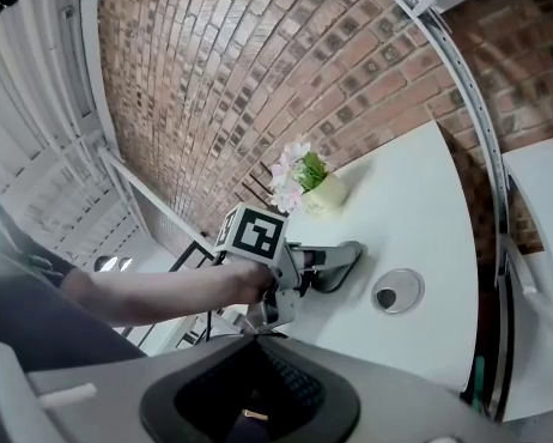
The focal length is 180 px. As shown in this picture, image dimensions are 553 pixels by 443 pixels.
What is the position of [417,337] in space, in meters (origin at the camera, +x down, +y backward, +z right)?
(0.107, -0.132, 0.142)

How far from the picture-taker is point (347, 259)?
25.3 cm

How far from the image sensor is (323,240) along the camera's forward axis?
40.7cm

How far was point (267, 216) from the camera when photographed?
22.0 cm

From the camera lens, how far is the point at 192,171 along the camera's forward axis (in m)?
1.25

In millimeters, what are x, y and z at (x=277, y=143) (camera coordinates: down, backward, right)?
(-335, -754, 6)

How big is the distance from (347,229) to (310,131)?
0.45 meters

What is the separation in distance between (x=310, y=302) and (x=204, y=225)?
1894 millimetres

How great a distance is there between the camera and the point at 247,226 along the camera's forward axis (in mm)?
211

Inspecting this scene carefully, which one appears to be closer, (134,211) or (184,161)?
(184,161)

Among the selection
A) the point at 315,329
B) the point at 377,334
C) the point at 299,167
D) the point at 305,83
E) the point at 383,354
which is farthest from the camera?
the point at 305,83

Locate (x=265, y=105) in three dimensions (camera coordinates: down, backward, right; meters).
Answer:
(-0.450, -0.653, -0.037)

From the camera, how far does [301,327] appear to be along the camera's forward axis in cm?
25.7

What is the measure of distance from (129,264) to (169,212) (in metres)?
2.72

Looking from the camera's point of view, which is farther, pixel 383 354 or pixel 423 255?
pixel 423 255

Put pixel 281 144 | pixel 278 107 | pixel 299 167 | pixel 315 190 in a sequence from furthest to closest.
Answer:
1. pixel 281 144
2. pixel 278 107
3. pixel 315 190
4. pixel 299 167

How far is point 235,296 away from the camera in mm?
214

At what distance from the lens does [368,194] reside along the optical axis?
40.3 cm

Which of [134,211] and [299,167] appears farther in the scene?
[134,211]

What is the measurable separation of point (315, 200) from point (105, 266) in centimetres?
342.7

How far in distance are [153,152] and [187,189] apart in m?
0.44

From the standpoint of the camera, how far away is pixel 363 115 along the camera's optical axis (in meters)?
0.52

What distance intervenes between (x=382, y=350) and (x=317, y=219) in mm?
385
